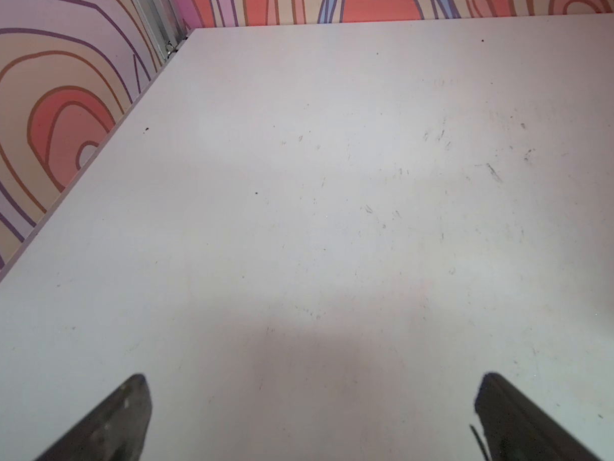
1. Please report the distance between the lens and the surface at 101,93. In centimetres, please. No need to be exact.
36
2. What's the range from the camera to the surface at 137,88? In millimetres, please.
398
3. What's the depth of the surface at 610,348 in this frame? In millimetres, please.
156
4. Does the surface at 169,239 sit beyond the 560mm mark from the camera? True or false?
false
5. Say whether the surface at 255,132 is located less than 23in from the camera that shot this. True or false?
true
